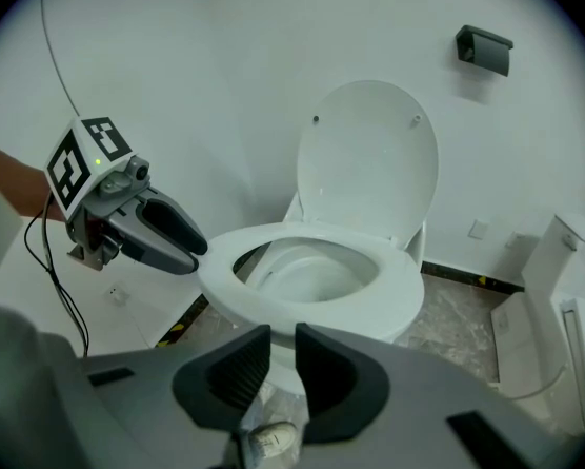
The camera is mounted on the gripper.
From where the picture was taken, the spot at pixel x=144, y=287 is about 46.1 cm away.
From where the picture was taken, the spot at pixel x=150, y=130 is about 41.5 cm away.
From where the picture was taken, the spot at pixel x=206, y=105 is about 60.0 cm away.
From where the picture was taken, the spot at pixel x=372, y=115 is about 32.1 cm away.
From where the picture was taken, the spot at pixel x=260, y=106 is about 68.2 cm away.
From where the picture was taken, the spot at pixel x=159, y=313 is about 50.9 cm away.
